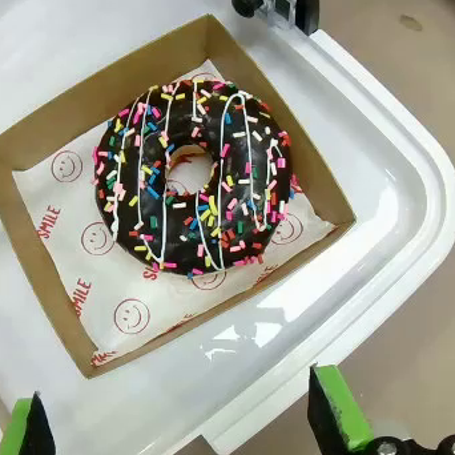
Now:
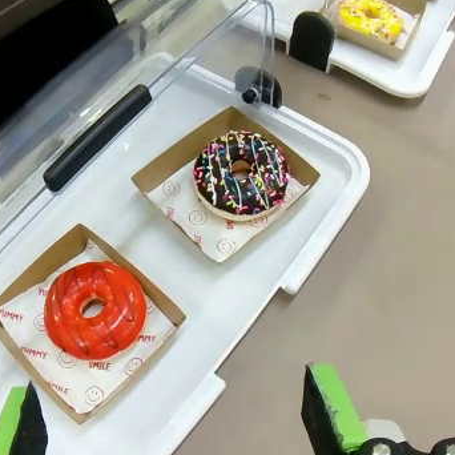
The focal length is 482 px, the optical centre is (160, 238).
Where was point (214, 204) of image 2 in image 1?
[116, 239]
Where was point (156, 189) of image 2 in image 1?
[37, 167]
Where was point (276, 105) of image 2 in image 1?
[303, 28]
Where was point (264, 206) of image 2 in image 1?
[212, 268]
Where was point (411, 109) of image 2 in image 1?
out of view
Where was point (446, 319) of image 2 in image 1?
out of view
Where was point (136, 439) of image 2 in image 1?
out of view
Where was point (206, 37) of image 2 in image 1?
out of view
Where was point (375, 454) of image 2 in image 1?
on the gripper
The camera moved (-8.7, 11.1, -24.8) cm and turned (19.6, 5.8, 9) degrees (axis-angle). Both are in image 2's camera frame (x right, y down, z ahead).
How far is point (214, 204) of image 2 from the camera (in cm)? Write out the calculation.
In image 1: (116, 239)
Lens distortion: small
Without the rotation = (116, 239) rotated by (-19.6, -5.8, -9) degrees = (76, 423)
Disparity in y = 423 - 204 = 219 px
Pixels from centre = 423 - 238 = 185 px
Depth = (focal length · move down - pixels from centre · move ahead) / disparity = (482 · 11.1 - 185 · (-24.8)) / 219 = (5350.2 - (-4588)) / 219 = 9938.2 / 219 = 45.4 cm
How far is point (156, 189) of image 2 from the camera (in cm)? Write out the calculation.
In image 1: (37, 167)
Lens distortion: small
Without the rotation = (37, 167) rotated by (-19.6, -5.8, -9) degrees = (-16, 359)
Disparity in x = -16 - 156 = -172 px
Pixels from centre = -16 - 160 = -176 px
Depth = (focal length · move right - pixels from centre · move ahead) / disparity = (482 · (-8.7) - (-176) · (-24.8)) / (-172) = (-4193.4 - 4364.8) / (-172) = -8558.2 / (-172) = 49.8 cm
